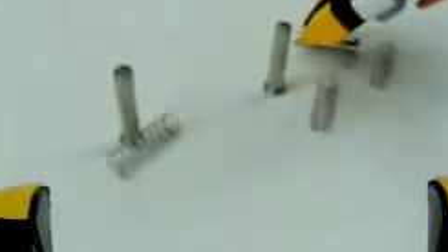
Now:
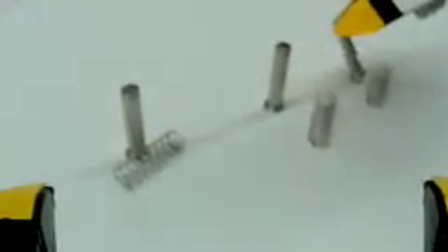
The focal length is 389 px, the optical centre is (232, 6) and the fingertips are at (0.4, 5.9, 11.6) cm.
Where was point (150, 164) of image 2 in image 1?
[146, 150]
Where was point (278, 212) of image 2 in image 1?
[279, 200]
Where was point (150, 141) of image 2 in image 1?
[145, 125]
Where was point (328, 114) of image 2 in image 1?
[330, 97]
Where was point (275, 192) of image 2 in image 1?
[275, 178]
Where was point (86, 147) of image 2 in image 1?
[79, 131]
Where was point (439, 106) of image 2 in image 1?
[444, 91]
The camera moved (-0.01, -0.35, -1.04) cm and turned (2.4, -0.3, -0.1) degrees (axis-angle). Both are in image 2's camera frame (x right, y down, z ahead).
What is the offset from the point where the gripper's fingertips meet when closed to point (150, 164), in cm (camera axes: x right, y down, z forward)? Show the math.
Match in image 1: (146, 150)
Lens distortion: too large to triangulate
Depth ≈ 23.7 cm
Right of the camera ≈ -5.4 cm
Down from the camera ≈ 10.5 cm
Offset = (right, down, depth) - fingertips = (-5.4, 10.5, 23.7) - (0.4, 5.9, 11.6) = (-5.8, 4.6, 12.1) cm
Is that point where the fingertips would close? no
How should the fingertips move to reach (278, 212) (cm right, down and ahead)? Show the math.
Match in image 1: (279, 200)
Lens distortion: too large to triangulate
Depth ≈ 21.0 cm
Right of the camera ≈ 2.8 cm
Down from the camera ≈ 12.5 cm
Offset = (right, down, depth) - fingertips = (2.8, 12.5, 21.0) - (0.4, 5.9, 11.6) = (2.4, 6.6, 9.4) cm
Is that point where the fingertips would close? no
